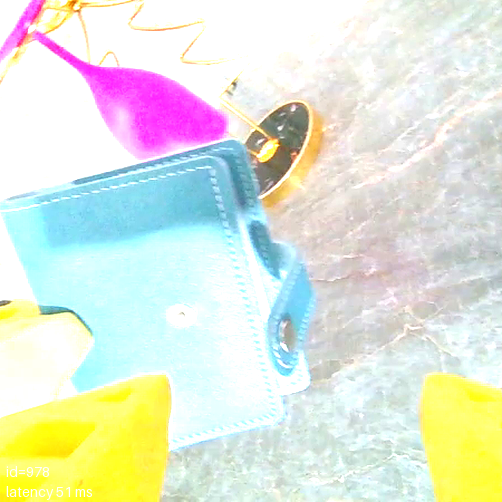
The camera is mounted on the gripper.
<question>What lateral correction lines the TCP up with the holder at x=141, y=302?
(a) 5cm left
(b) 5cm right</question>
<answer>(a) 5cm left</answer>
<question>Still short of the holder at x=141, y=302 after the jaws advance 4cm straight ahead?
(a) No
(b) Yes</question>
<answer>(b) Yes</answer>
